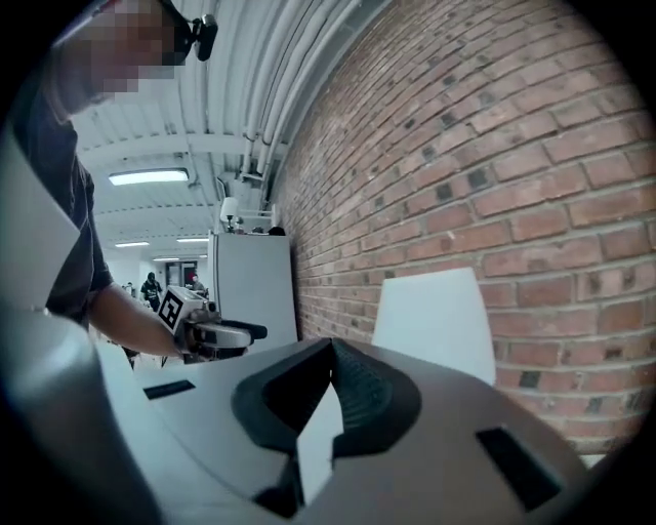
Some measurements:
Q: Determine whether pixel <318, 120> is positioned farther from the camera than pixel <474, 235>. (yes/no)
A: yes
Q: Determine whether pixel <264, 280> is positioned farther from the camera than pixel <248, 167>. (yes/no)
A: no
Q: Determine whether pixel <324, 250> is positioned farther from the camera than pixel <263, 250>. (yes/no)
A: no
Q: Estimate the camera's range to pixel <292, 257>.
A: 1280 mm
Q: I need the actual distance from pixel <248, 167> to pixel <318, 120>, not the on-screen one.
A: 1185 mm
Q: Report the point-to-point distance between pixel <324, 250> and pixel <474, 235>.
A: 637 mm
